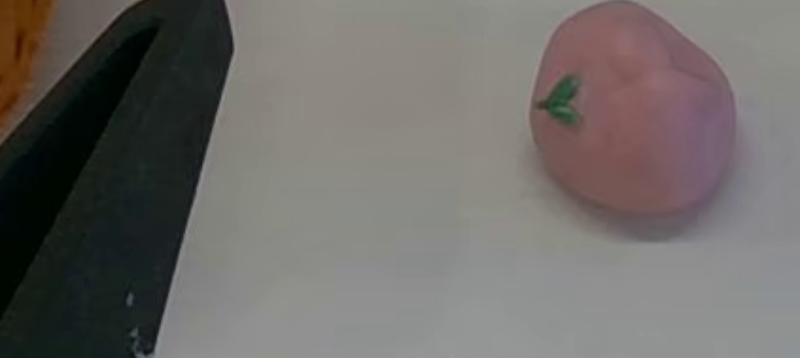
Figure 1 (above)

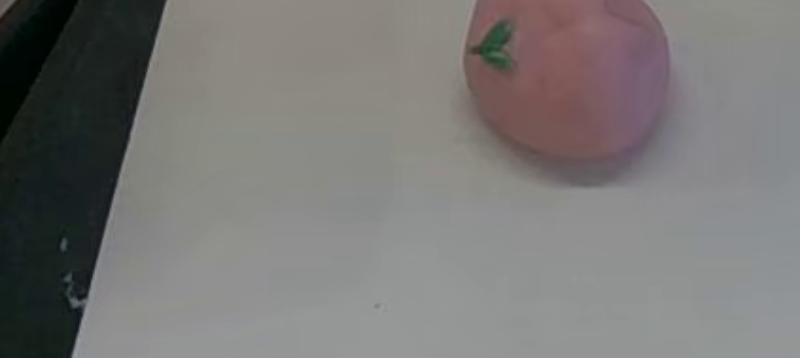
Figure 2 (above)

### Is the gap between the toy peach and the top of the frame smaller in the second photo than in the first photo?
yes

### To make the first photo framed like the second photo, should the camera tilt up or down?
down

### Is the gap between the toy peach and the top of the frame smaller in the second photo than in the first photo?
yes

